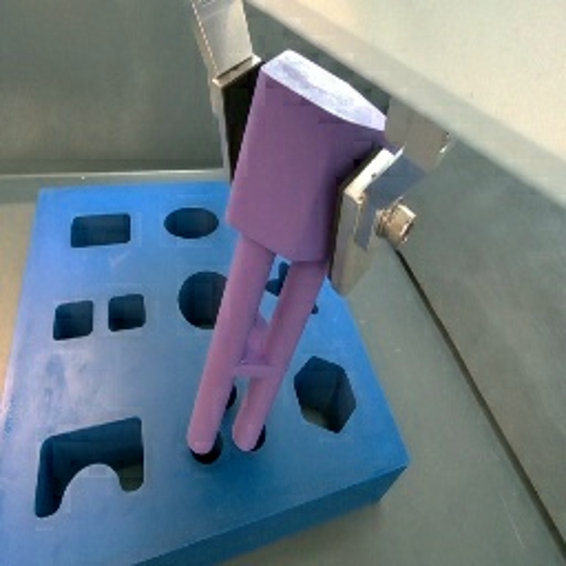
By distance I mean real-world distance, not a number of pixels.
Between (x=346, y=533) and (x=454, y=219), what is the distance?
0.267 m

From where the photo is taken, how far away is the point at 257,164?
116 mm

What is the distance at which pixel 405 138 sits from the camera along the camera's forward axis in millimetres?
88

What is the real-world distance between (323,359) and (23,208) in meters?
0.311

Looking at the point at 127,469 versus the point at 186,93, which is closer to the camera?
the point at 127,469

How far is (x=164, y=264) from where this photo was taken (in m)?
0.265

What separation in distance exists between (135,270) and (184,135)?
18.9 centimetres

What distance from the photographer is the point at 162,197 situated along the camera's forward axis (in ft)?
1.002

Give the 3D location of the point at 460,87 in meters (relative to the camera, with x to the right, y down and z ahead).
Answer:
(0.036, -0.029, 0.067)

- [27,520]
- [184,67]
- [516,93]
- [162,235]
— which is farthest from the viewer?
[184,67]

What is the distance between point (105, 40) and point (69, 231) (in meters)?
0.166

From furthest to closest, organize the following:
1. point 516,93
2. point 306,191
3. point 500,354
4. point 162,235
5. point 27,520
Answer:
point 500,354
point 162,235
point 27,520
point 306,191
point 516,93

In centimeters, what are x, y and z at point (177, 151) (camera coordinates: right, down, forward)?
(-11.6, -11.6, 40.5)

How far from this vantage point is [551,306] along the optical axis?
0.966 feet

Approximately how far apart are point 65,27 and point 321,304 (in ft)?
1.011

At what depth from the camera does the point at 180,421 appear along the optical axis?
0.203 m

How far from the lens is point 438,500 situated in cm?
25.7

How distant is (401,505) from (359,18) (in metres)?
0.252

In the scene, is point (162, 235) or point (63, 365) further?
point (162, 235)

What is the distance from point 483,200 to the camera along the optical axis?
0.356 meters

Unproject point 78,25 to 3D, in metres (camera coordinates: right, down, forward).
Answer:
(-0.188, -0.184, 0.325)

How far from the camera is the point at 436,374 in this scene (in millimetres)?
321

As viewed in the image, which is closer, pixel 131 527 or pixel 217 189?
pixel 131 527
